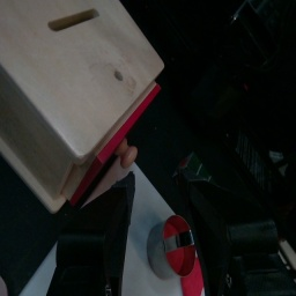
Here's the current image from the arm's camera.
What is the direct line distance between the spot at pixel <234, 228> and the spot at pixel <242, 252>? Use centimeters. 0.7 centimeters
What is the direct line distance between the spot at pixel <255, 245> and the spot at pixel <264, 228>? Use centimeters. 0.6 centimeters
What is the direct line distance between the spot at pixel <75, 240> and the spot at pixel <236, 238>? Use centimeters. 6.3 centimeters
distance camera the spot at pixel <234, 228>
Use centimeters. 7.1 centimeters
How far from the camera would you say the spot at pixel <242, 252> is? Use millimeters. 70 millimeters
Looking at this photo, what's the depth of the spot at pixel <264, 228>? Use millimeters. 71 millimeters
